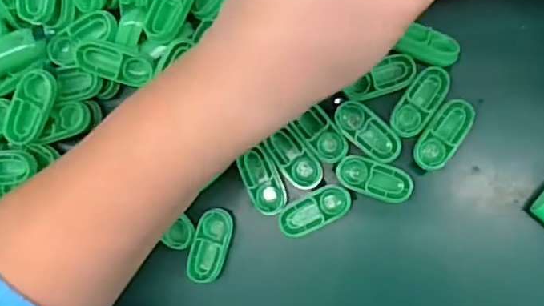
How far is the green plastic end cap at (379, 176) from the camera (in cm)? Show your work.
Edges: (335, 169), (412, 191)
Physical size ≈ 3.6 cm
Size in pixels = √((412 - 335)² + (191 - 169)²) = 80 px
Focal length ≈ 570 px
Depth = focal length × physical size / size in pixels = 570 × 3.6 / 80 = 25.6 cm
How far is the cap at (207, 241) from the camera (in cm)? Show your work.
Edges: (221, 208), (198, 284)
Physical size ≈ 3.6 cm
Size in pixels = √((221 - 198)² + (284 - 208)²) = 79 px
Depth = focal length × physical size / size in pixels = 570 × 3.6 / 79 = 26.0 cm
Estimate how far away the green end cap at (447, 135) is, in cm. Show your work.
Edges: (468, 102), (419, 169)
Physical size ≈ 3.7 cm
Size in pixels = √((468 - 419)² + (169 - 102)²) = 83 px
Depth = focal length × physical size / size in pixels = 570 × 3.7 / 83 = 25.4 cm
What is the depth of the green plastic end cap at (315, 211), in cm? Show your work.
Edges: (281, 229), (350, 193)
Physical size ≈ 3.6 cm
Size in pixels = √((350 - 281)² + (229 - 193)²) = 78 px
Depth = focal length × physical size / size in pixels = 570 × 3.6 / 78 = 26.3 cm
